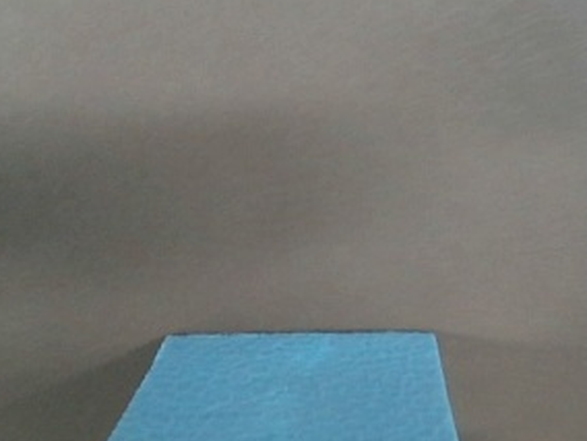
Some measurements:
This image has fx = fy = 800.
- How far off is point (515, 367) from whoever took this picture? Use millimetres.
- 174 mm.
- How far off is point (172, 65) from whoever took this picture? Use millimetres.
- 163 mm.
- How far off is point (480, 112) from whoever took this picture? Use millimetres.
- 161 mm.
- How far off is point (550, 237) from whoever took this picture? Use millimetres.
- 167 mm.
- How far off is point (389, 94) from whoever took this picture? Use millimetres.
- 161 mm.
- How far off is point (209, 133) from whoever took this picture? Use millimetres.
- 166 mm.
